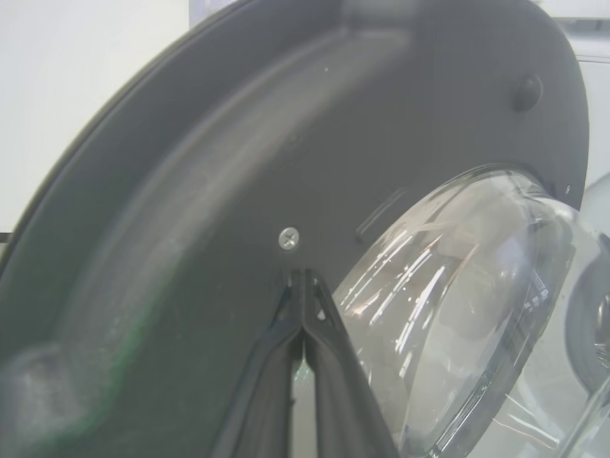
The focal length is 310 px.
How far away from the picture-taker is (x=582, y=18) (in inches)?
10.68

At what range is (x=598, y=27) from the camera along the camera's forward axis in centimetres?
26.7

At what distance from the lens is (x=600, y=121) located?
286mm

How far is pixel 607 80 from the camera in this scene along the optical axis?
27.5 cm
